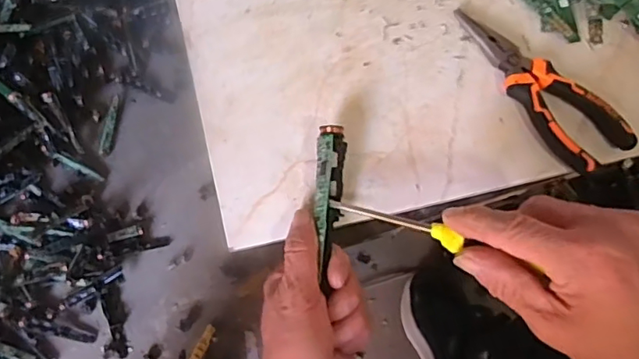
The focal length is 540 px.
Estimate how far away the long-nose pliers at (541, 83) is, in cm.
41.7
